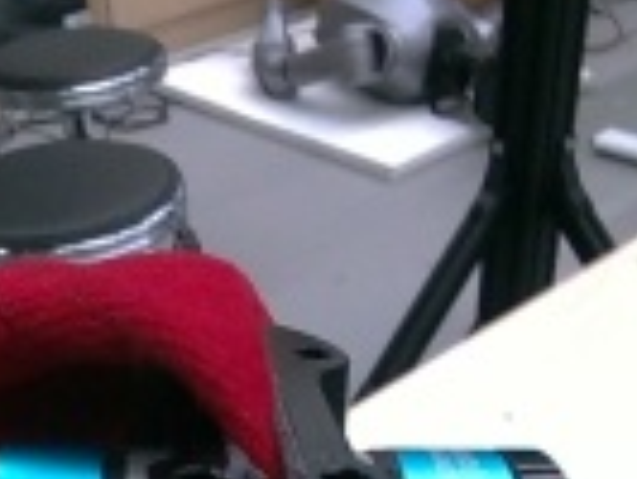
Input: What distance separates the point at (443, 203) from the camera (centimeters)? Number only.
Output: 220
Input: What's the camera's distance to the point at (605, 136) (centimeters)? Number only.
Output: 235
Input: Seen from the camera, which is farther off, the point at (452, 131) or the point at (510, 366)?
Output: point at (452, 131)
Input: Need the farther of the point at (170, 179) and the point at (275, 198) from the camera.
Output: point at (275, 198)
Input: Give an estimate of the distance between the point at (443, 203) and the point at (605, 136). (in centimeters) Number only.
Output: 40
